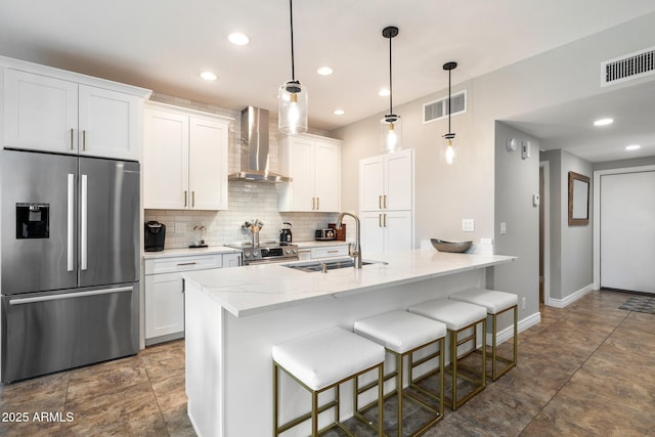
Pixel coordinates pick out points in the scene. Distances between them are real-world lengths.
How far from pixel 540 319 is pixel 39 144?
5.41 metres

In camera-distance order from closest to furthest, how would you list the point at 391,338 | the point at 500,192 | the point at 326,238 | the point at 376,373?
the point at 391,338, the point at 376,373, the point at 500,192, the point at 326,238

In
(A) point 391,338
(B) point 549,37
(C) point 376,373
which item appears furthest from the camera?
(B) point 549,37

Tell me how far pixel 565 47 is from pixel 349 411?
3.30 metres

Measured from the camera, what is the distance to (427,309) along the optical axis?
2229 mm

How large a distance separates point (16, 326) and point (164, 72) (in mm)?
2506

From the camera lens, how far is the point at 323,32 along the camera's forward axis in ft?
8.25

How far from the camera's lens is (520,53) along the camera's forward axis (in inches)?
112

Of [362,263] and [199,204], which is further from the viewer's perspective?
[199,204]

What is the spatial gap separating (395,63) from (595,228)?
16.8ft

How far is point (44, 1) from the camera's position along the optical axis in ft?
6.98

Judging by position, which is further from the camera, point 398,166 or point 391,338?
point 398,166

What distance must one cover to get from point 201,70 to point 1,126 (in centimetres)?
161

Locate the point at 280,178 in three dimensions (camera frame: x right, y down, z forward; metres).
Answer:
(-0.62, -0.53, 4.24)

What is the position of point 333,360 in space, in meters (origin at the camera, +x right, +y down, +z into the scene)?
(0.03, 0.66, 1.48)

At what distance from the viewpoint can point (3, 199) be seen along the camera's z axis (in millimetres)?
2408

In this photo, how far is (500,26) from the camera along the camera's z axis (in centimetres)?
243

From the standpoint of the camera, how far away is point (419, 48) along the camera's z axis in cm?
274

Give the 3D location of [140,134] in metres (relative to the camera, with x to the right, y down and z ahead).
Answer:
(-1.75, -0.79, 3.01)

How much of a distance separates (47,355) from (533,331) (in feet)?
15.2

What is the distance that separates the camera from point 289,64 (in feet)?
10.0

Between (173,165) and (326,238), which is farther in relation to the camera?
(326,238)

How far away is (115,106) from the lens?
2.90m
